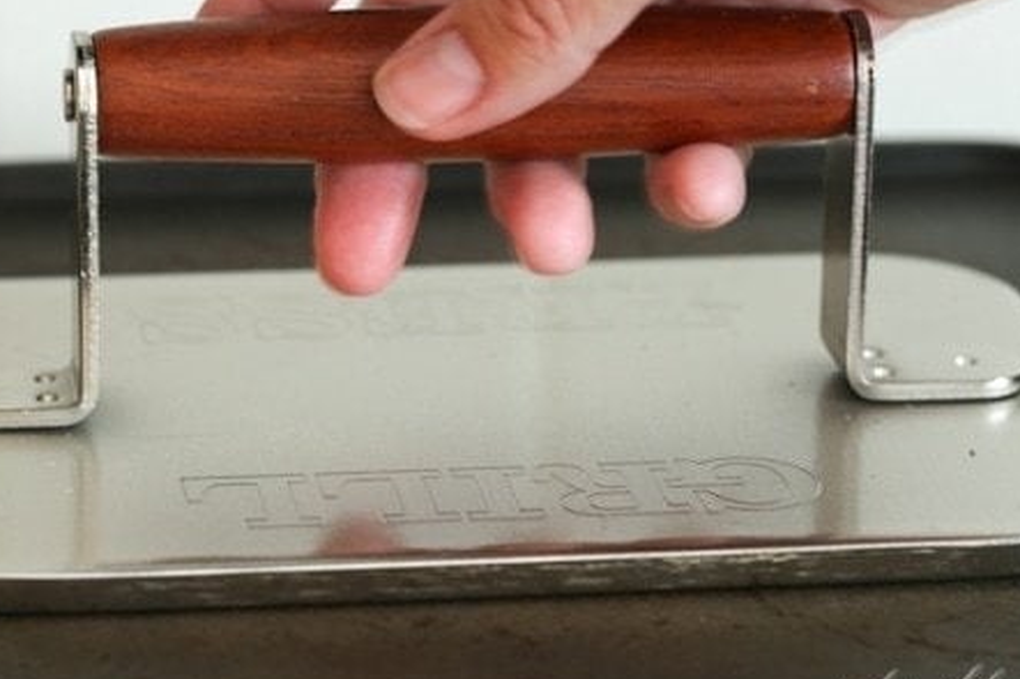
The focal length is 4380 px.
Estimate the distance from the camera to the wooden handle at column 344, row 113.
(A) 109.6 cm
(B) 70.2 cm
B
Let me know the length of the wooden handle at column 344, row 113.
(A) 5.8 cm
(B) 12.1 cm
B
